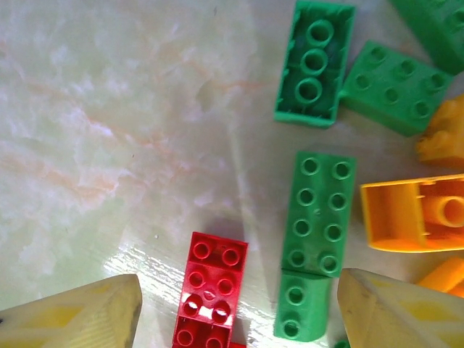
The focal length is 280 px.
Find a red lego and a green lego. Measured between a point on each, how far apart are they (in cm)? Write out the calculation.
Red lego: pixel (214, 267), depth ~ 15.4 cm
Green lego: pixel (320, 40), depth ~ 15.5 cm
Gap in the image plane ~ 13.8 cm
Depth gap = 15.5 - 15.4 = 0.1 cm
Distance = sqrt(gap in the image plane**2 + depth gap**2) = sqrt(13.8**2 + 0.1**2) = 13.8 cm
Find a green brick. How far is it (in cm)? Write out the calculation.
Pixel: (321, 196)
Edges: (310, 272), (327, 154)
Span in the image = sqrt((327 - 310)**2 + (272 - 154)**2) = 119 px
Actual span ~ 6.2 cm
Depth = focal length * actual span / span in the image = 280 * 6.2 / 119 = 14.6 cm
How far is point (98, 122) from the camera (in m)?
0.187
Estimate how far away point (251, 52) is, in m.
0.176
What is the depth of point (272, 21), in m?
0.176
